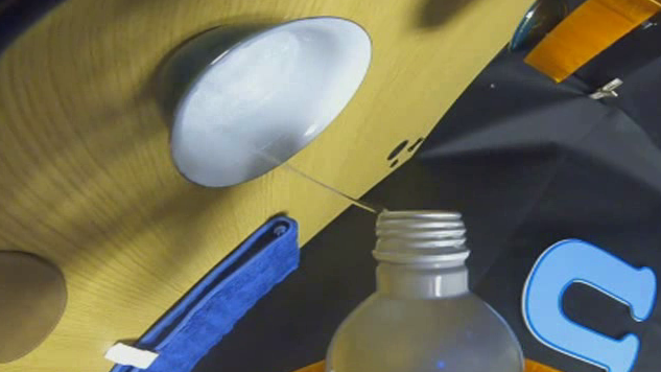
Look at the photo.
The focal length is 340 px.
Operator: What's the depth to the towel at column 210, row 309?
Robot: ~27.4 cm.
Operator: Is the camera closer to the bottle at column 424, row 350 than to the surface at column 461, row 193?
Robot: Yes.
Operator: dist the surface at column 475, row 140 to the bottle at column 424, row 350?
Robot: ~55.8 cm.
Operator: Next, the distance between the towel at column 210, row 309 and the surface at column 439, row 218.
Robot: ~26.3 cm.
